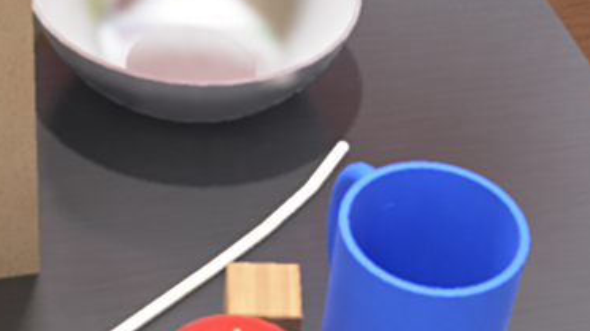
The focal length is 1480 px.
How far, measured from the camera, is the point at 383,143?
2.469 ft

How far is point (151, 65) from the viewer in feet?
2.546

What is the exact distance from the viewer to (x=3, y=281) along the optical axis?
65.9cm

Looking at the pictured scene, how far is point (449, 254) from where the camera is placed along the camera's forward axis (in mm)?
595

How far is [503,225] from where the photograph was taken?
563mm

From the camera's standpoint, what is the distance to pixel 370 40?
818mm
